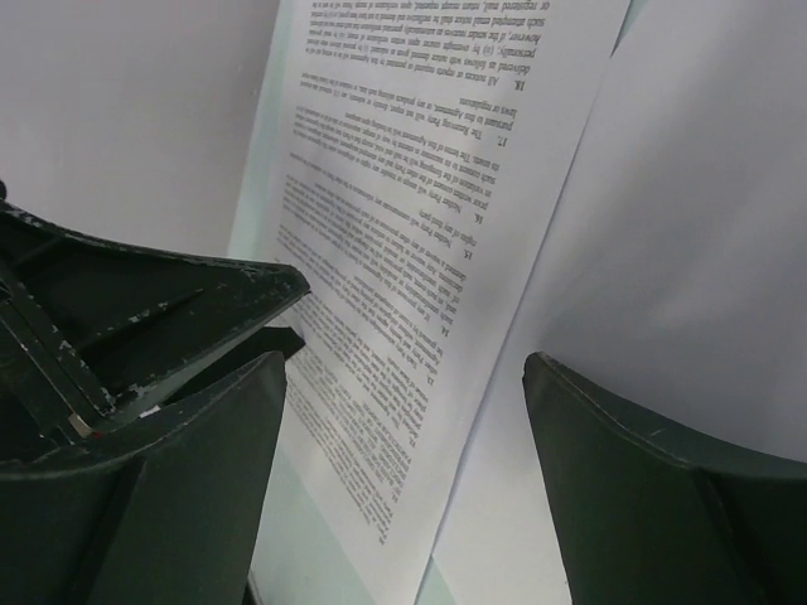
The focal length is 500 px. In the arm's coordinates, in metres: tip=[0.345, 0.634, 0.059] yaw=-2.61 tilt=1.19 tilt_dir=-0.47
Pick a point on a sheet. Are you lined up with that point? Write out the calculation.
Sheet: at (433, 116)
Going straight down, the gripper lands at: (486, 355)
Gap right in the image ≈ -0.021 m
Gap up in the image ≈ 0.089 m
Image right, in the arm's axes = (cos(yaw), sin(yaw)) = (cos(-2.61), sin(-2.61)) = (-0.862, -0.507)
Image up, in the arm's axes = (-sin(yaw), cos(yaw)) = (0.507, -0.862)
Move = gap right × image right + gap up × image up = -0.021 × (-0.862, -0.507) + 0.089 × (0.507, -0.862) = (0.063, -0.066) m
Goal = tip + move = (0.345, 0.634) + (0.063, -0.066) = (0.408, 0.568) m
Length of the move = √(0.063² + (-0.066)²) = 0.091 m
Lined up (within 0.02 m)? 0.091 ≥ 0.02, so no
